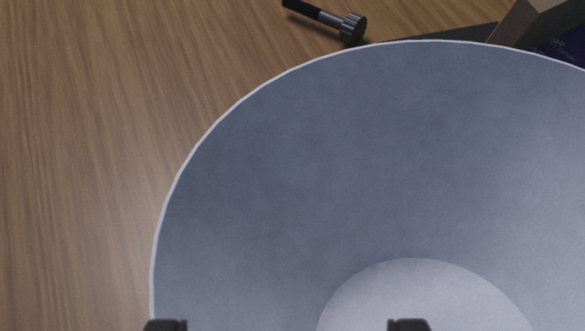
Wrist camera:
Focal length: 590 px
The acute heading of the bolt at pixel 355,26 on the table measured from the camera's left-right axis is 36°.
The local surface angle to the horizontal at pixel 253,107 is 70°.
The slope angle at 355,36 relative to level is 90°.
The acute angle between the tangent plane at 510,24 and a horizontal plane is 90°.
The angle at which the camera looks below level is 50°.
